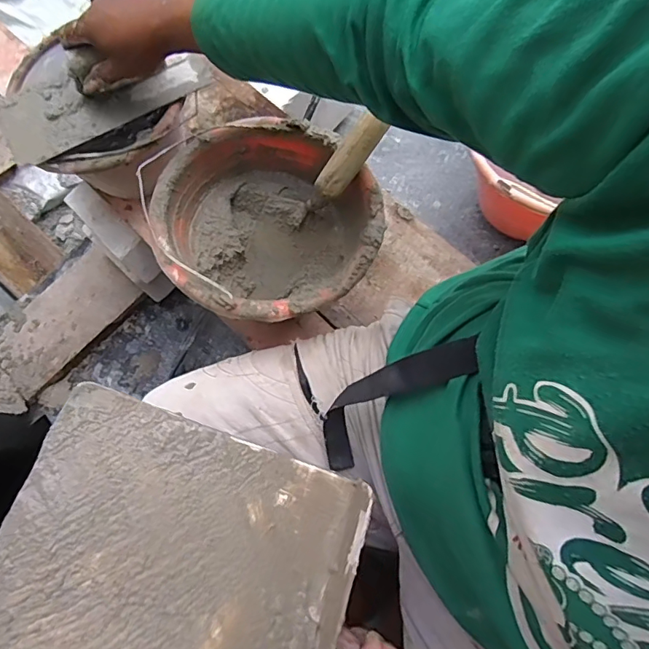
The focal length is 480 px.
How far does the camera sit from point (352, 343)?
0.524m

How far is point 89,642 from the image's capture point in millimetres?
298

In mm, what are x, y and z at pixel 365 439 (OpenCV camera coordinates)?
(36, 111, 478)

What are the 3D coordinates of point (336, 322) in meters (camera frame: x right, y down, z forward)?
(0.012, -0.004, 0.660)

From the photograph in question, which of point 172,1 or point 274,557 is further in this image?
point 172,1

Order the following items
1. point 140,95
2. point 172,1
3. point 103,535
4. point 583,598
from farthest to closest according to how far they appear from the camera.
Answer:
1. point 140,95
2. point 172,1
3. point 103,535
4. point 583,598

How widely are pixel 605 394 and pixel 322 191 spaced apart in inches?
15.28

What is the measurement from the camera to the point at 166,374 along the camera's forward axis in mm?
893

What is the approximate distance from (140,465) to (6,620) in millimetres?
118

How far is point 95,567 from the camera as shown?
1.019 feet

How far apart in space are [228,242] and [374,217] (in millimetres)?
181

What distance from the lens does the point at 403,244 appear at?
2.270ft

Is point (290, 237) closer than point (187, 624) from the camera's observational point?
No

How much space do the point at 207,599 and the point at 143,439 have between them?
0.378 feet

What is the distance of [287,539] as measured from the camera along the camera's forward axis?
347 millimetres

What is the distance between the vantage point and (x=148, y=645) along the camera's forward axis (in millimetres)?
307

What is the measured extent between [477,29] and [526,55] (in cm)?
3.8

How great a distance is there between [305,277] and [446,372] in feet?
0.992

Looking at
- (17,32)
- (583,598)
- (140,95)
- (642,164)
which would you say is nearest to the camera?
(642,164)

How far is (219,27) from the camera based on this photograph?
0.393 m

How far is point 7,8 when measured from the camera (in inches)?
51.22

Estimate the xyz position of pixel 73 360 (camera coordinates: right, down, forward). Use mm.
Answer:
(-510, 73, 919)

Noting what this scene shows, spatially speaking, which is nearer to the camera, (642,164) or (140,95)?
(642,164)
